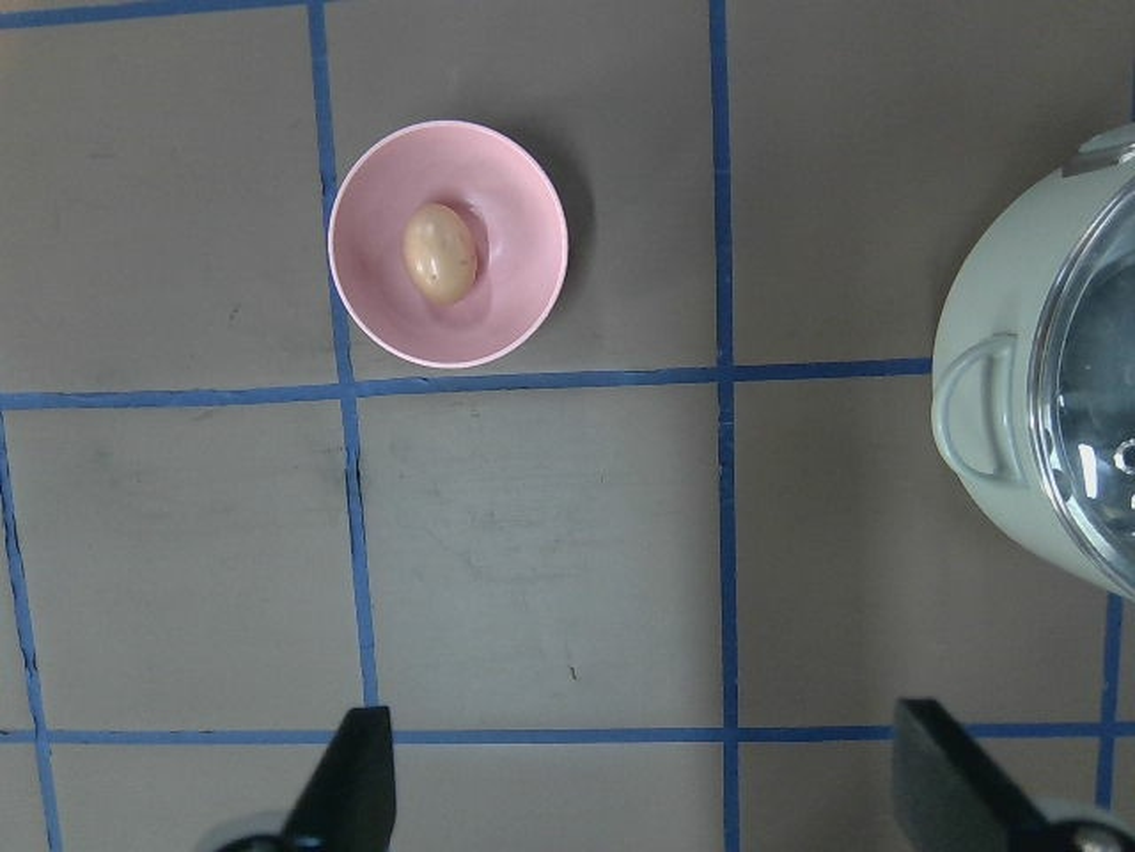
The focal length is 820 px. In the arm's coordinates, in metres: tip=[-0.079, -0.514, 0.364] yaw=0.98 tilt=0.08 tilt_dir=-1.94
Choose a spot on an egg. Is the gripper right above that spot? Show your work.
Egg: pixel (440, 249)
Going straight down, the gripper lands at: (636, 449)
Error right in the picture ≈ -0.112 m
Error up in the picture ≈ 0.122 m
Picture right, in the arm's axes = (cos(yaw), sin(yaw)) = (cos(0.98), sin(0.98)) = (0.557, 0.830)
Picture up, in the arm's axes = (-sin(yaw), cos(yaw)) = (-0.830, 0.557)
Move = error right * picture right + error up * picture up = -0.112 * (0.557, 0.830) + 0.122 * (-0.830, 0.557) = (-0.164, -0.025) m
New position = tip + move = (-0.079, -0.514) + (-0.164, -0.025) = (-0.243, -0.539) m
Length of the move = sqrt((-0.164)^2 + (-0.025)^2) = 0.166 m
Lined up (within 0.02 m)? 0.166 >= 0.02, so no
